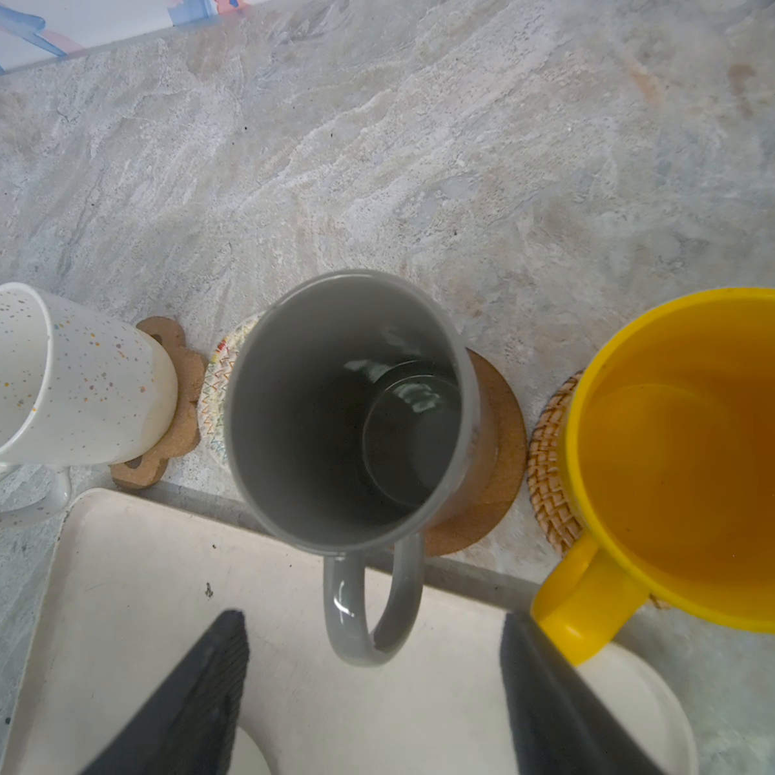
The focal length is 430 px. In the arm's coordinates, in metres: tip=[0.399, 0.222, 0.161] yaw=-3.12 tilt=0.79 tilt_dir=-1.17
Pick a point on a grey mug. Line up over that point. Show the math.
Grey mug: at (349, 403)
Spot straight below the gripper: (465, 559)
Error right in the picture ≈ -0.047 m
Error up in the picture ≈ 0.073 m
Picture right, in the arm's axes = (cos(yaw), sin(yaw)) = (cos(-3.12), sin(-3.12)) = (-1.000, -0.022)
Picture up, in the arm's axes = (-sin(yaw), cos(yaw)) = (0.022, -1.000)
Move = error right × picture right + error up × picture up = -0.047 × (-1.000, -0.022) + 0.073 × (0.022, -1.000) = (0.049, -0.072) m
Target = tip + move = (0.399, 0.222) + (0.049, -0.072) = (0.448, 0.150) m
Distance to move = √(0.049² + (-0.072)²) = 0.087 m
Already lined up (within 0.02 m)? 0.087 ≥ 0.02, so no
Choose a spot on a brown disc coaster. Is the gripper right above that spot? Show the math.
Brown disc coaster: at (503, 457)
Spot straight below the gripper: (465, 559)
Error right in the picture ≈ 0.023 m
Error up in the picture ≈ 0.048 m
Picture right, in the arm's axes = (cos(yaw), sin(yaw)) = (cos(-3.12), sin(-3.12)) = (-1.000, -0.022)
Picture up, in the arm's axes = (-sin(yaw), cos(yaw)) = (0.022, -1.000)
Move = error right × picture right + error up × picture up = 0.023 × (-1.000, -0.022) + 0.048 × (0.022, -1.000) = (-0.022, -0.049) m
Target = tip + move = (0.399, 0.222) + (-0.022, -0.049) = (0.377, 0.173) m
Distance to move = √((-0.022)² + (-0.049)²) = 0.054 m
Lined up (within 0.02 m)? 0.054 ≥ 0.02, so no
